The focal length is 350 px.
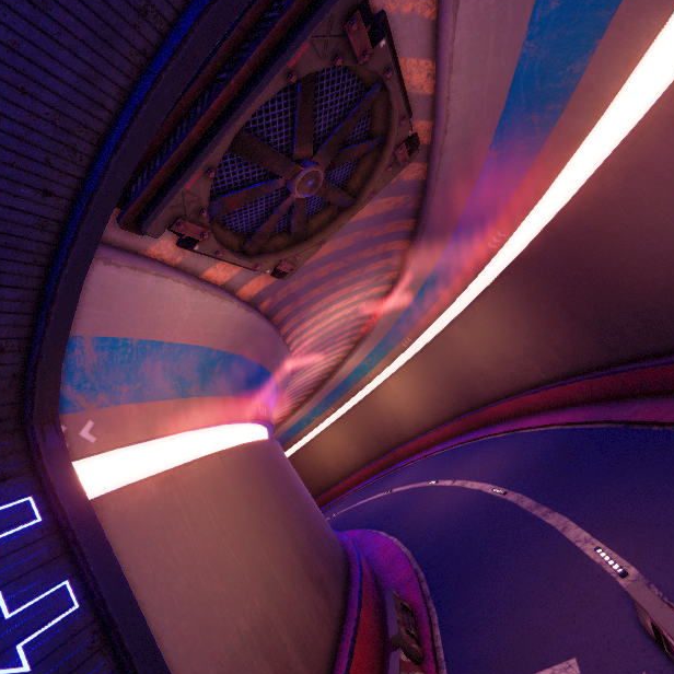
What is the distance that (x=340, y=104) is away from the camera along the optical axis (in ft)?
24.8

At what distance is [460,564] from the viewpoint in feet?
40.1

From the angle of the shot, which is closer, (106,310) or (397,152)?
(106,310)

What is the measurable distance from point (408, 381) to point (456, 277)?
46.9ft

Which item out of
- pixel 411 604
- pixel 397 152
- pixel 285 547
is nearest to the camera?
pixel 397 152

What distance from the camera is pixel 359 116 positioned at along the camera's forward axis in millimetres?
7573

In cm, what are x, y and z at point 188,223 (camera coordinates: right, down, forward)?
(-288, -220, 682)

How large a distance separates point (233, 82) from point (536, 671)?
1210cm

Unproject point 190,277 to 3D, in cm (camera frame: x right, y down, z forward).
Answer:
(-378, -154, 910)

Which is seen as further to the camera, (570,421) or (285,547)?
(570,421)

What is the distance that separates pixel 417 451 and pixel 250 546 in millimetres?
27967

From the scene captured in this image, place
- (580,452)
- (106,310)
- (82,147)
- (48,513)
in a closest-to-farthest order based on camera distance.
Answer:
(82,147) → (48,513) → (106,310) → (580,452)

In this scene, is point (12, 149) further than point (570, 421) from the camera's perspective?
No

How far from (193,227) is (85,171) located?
1917mm

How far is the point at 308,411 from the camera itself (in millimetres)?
42302

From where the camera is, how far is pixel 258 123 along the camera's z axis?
6.74 meters

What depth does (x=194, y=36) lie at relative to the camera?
15.7 feet

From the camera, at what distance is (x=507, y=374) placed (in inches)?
891

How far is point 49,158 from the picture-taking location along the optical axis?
16.1ft

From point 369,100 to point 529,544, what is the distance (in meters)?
12.9

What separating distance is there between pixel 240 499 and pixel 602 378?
1574 cm

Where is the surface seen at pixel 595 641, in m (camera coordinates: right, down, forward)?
(4.97, 5.86, 6.69)

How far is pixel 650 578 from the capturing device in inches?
280
